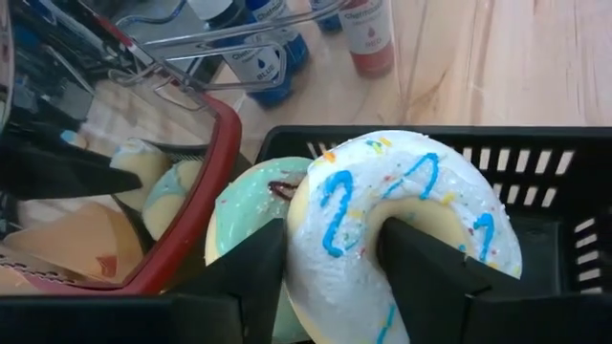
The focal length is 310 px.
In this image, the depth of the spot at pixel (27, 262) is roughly 107 millimeters.
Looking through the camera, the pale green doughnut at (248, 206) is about 124 millimeters away.
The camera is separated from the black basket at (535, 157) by 121 millimeters.
